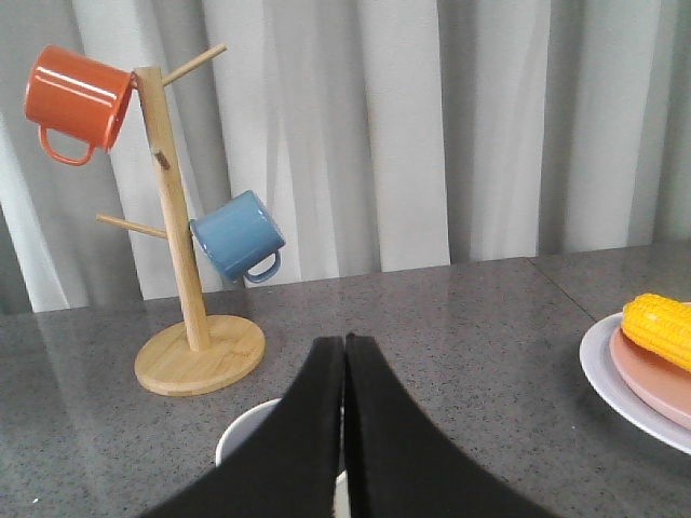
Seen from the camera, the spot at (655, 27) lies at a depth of 0.631 metres.
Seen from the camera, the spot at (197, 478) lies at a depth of 0.411 metres.
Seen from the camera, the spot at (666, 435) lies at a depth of 0.370 metres.
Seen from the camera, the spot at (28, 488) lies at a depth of 0.411 metres.
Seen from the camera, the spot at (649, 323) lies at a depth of 0.447 metres.
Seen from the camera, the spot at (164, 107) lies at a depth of 0.465 metres.
